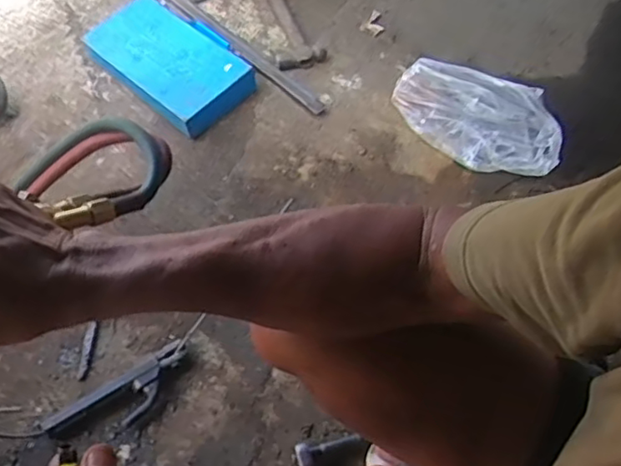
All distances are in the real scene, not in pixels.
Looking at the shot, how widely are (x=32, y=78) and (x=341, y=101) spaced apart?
0.549m

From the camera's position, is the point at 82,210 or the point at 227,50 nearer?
the point at 82,210

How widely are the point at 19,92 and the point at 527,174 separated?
846 millimetres

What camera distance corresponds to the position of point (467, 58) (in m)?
1.032

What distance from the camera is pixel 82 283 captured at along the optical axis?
353 millimetres

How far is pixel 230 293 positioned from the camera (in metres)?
0.387

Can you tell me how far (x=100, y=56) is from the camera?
1042 mm

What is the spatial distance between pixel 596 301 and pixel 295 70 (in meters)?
0.812

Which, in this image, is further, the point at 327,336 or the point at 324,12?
the point at 324,12

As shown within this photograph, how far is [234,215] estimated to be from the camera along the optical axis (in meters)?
0.907

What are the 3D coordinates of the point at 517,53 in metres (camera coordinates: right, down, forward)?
(0.335, -0.291, 1.015)

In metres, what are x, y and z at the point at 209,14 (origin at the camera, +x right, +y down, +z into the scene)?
(-0.182, -0.392, 1.125)

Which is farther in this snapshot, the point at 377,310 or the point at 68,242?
the point at 377,310

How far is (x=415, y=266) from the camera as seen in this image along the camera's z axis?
394 mm

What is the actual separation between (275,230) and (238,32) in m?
0.809

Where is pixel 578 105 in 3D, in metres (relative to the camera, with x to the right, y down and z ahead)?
(0.401, -0.191, 0.938)

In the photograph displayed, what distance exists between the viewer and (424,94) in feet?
3.136

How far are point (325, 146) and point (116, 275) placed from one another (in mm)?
636

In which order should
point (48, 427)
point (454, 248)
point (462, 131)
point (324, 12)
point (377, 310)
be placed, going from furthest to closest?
1. point (324, 12)
2. point (462, 131)
3. point (48, 427)
4. point (377, 310)
5. point (454, 248)

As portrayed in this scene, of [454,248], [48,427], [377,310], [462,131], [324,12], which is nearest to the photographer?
[454,248]

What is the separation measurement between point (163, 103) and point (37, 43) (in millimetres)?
351

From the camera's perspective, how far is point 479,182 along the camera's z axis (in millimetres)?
899

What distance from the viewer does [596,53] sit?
97.8cm
